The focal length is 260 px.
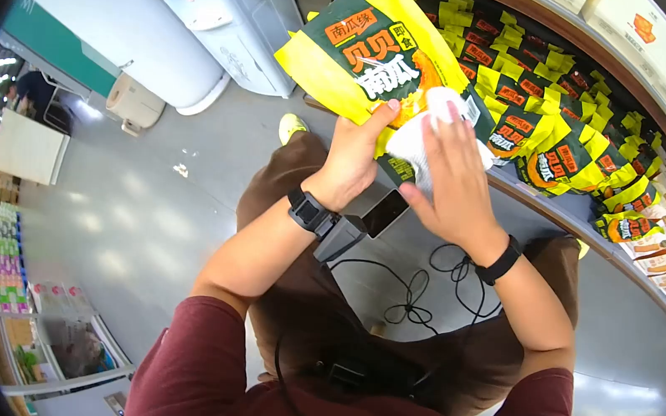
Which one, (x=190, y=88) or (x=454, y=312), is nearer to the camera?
(x=454, y=312)

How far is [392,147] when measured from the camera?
0.28 metres

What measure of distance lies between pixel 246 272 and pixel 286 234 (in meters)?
0.07

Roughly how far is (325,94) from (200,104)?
3.189 ft

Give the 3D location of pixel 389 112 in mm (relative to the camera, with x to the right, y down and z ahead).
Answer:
(61, -106, 264)

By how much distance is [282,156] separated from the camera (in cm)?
54.8

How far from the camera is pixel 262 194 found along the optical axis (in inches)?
15.50

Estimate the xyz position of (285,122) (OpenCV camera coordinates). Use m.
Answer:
(-0.163, -0.287, 0.828)

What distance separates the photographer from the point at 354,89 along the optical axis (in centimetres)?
27.0

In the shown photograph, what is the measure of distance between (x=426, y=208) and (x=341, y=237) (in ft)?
0.34

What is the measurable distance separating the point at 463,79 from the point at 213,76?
3.553ft

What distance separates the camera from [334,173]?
289 millimetres

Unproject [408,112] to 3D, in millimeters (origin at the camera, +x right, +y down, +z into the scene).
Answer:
(87, -111, 275)

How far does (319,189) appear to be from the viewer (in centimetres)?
29.8

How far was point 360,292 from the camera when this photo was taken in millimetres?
743

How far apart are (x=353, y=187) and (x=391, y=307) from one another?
534 millimetres

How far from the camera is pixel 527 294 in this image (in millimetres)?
235

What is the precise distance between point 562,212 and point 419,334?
0.56 meters

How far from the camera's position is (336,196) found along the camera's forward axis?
301 mm
